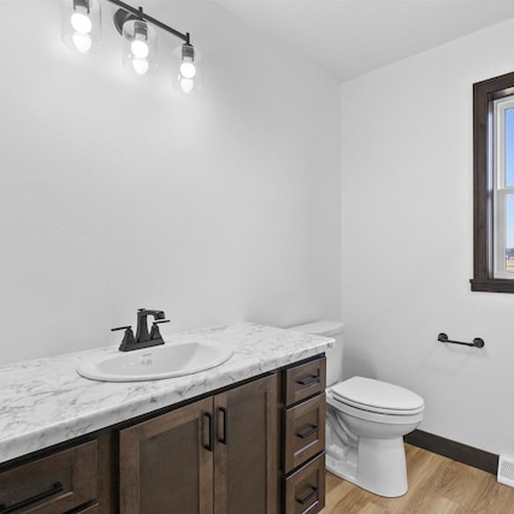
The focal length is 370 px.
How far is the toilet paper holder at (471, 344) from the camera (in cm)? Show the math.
Opposite edges: (437, 337), (484, 343)
Actual size ~ 28.0 cm
Apparent size = sqrt((484 - 437)**2 + (343 - 337)**2) = 47 px
Distance = focal length * actual size / apparent size = 370 * 28.0 / 47 = 220.4 cm
